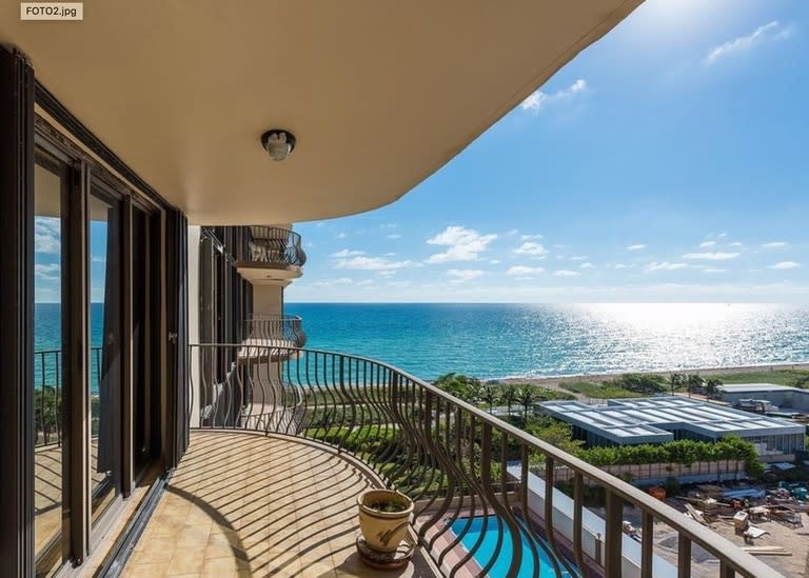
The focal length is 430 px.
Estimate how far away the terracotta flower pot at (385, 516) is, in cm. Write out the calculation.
Endpoints: (385, 489), (385, 551)
Physical span ≈ 32.0 cm
Span in pixels = 551 − 489 = 62 px
Depth = focal length × physical span ÷ span in pixels = 430 × 32.0 ÷ 62 = 221.9 cm
